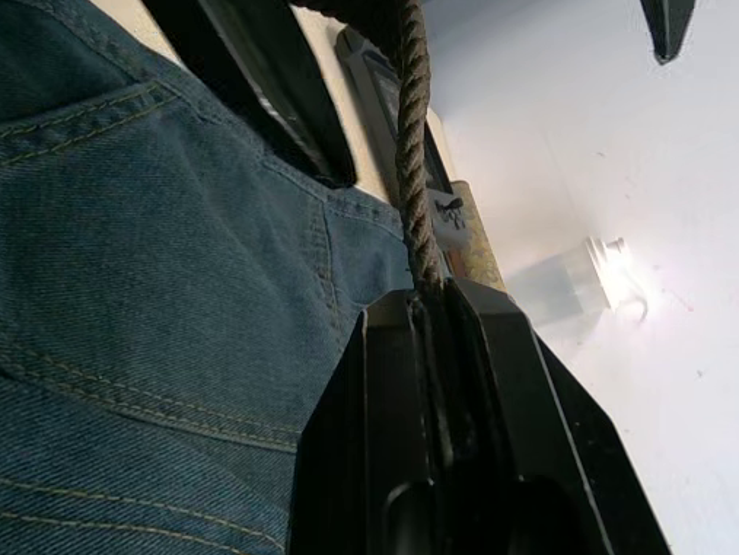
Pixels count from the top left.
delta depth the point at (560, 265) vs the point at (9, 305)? 44.5 cm
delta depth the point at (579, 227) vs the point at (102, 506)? 52.2 cm
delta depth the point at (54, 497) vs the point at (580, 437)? 7.3 cm
